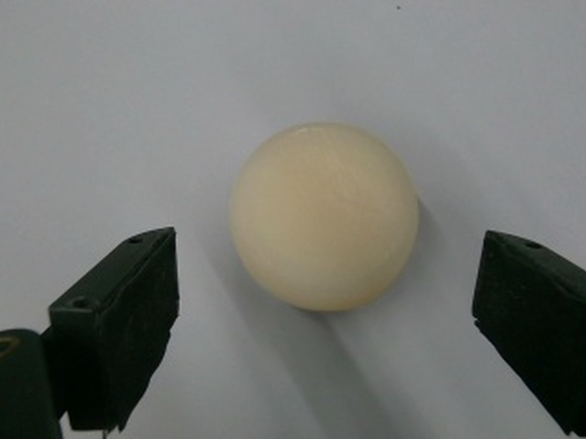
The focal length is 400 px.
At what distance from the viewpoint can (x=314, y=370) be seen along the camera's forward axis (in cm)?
14.9

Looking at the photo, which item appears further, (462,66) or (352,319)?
(462,66)

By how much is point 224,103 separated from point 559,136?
0.489ft

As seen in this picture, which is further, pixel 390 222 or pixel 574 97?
pixel 574 97

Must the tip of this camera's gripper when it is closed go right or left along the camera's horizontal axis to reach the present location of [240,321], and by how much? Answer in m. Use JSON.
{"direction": "left", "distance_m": 0.027}

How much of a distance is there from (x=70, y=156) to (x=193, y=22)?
0.088m

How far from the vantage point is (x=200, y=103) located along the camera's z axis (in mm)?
182

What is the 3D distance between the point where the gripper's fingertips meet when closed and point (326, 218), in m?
0.015

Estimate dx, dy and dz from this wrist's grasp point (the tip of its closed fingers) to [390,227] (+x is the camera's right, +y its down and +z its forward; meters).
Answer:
(0.024, -0.004, 0.014)

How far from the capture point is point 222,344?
0.498 ft

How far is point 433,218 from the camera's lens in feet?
0.540

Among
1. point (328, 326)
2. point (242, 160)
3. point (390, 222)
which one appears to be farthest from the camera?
point (242, 160)

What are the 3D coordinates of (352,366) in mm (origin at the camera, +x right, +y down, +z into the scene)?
(22, 55, 149)

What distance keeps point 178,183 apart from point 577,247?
16.6cm

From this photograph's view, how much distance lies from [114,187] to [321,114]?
0.096m

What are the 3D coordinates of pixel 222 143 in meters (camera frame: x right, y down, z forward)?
(-0.031, -0.034, 0.176)

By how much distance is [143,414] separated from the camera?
145 mm

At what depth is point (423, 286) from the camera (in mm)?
157

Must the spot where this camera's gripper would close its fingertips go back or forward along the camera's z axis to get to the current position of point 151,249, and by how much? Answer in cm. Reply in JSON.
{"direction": "back", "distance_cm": 3.0}

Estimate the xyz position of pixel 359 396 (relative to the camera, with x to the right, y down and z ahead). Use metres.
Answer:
(0.024, 0.065, 0.146)

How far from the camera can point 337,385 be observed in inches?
5.79

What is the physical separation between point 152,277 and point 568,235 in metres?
0.162

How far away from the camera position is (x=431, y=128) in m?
0.176

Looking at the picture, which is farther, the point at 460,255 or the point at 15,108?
the point at 15,108

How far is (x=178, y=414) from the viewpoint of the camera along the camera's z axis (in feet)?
0.477

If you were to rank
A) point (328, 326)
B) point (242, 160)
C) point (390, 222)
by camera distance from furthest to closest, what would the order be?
point (242, 160)
point (328, 326)
point (390, 222)

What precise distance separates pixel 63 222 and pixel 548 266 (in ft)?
0.565
